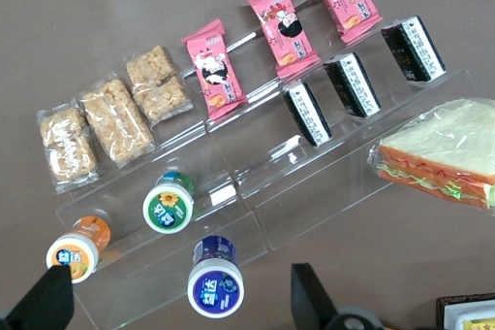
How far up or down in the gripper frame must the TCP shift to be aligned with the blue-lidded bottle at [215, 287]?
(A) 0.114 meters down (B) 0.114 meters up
(A)
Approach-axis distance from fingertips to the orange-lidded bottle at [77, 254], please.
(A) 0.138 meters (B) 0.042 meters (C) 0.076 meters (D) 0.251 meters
(D)
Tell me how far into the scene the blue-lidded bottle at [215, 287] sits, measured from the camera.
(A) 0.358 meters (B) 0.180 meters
(A)
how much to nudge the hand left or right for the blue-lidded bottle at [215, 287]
0.015 meters right.
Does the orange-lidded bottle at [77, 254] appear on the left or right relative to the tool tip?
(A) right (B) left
(B)
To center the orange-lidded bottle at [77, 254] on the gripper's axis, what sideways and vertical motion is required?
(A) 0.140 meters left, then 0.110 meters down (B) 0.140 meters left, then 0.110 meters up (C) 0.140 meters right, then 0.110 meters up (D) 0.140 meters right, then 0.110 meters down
(A)
